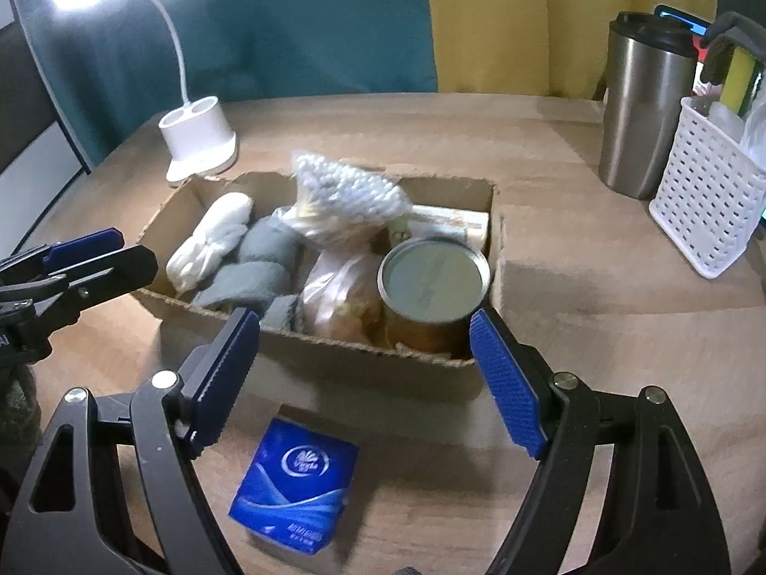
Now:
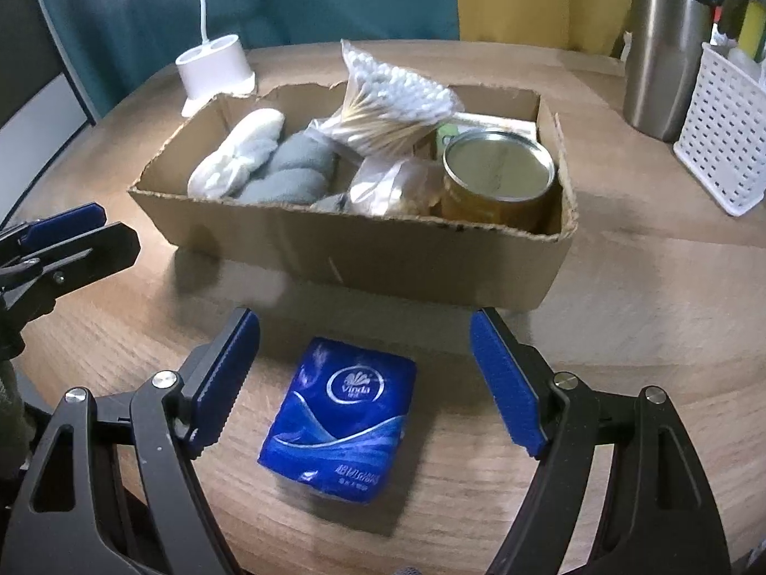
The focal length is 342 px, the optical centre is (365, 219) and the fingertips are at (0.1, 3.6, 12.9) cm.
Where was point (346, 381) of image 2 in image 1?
[298, 457]
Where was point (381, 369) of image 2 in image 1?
[327, 450]
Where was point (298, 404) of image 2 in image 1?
[259, 473]
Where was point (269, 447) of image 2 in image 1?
[237, 505]
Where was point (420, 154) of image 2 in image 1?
[376, 245]
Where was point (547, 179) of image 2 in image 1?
[480, 292]
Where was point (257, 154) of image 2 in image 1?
[227, 239]
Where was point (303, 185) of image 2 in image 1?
[263, 282]
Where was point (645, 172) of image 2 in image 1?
[615, 239]
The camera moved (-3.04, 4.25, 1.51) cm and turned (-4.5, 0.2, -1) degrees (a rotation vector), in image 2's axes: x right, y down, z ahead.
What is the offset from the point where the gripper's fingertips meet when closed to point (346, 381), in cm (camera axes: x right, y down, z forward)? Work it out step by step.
Match in image 1: (298, 457)
Lens distortion: too large to triangulate
Depth by eye ~ 14.4 cm
Right of the camera ~ -0.9 cm
Down from the camera ~ 7.4 cm
From the fingertips = (right, down, depth) - fingertips = (-0.9, 7.4, 14.4) - (0.1, 3.6, 12.9) = (-1.0, 3.8, 1.5) cm
Between the fingers? no
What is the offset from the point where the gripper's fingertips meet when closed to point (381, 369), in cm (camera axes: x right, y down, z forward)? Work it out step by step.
Match in image 1: (327, 450)
Lens distortion: too large to triangulate
Depth by eye ~ 14.5 cm
Right of the camera ~ 0.7 cm
Down from the camera ~ 6.8 cm
From the fingertips = (right, down, depth) - fingertips = (0.7, 6.8, 14.5) - (0.1, 3.6, 12.9) = (0.6, 3.2, 1.6) cm
Between the fingers? no
